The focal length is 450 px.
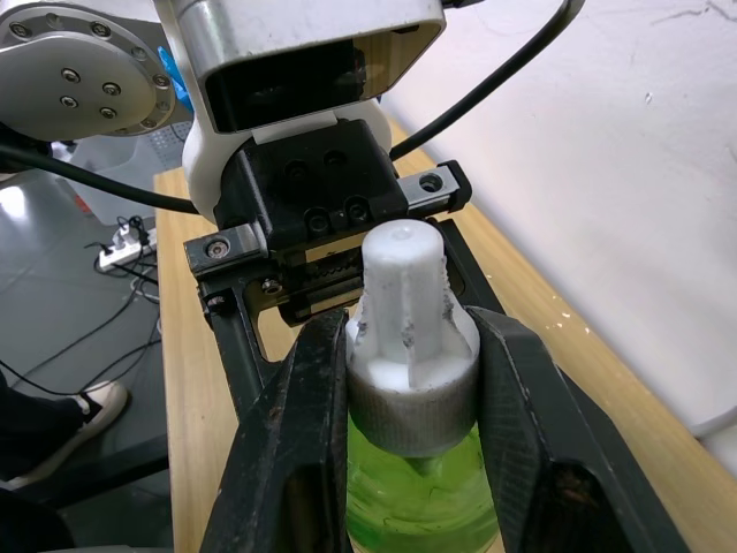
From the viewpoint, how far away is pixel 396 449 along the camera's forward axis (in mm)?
84

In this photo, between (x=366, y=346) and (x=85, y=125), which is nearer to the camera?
(x=366, y=346)

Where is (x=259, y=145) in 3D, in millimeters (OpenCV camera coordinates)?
(-29, -36, 120)

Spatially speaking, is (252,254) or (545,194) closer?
(252,254)

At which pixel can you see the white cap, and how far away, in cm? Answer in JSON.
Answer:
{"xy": [405, 311], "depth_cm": 7.5}

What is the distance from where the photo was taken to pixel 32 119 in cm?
17.5

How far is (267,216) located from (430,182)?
53mm

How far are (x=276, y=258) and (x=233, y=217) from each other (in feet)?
0.08

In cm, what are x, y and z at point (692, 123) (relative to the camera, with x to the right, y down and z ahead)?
(17.6, -8.6, 24.2)

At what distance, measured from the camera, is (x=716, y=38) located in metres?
0.21

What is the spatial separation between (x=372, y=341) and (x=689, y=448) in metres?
0.30

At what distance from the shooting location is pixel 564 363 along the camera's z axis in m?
0.34

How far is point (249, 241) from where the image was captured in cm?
12.3

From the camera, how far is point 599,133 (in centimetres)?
30.8

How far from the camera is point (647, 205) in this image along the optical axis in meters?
0.29

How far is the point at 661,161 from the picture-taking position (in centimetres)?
27.0

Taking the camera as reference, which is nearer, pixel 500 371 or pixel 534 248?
pixel 500 371

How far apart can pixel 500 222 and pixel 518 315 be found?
130 mm
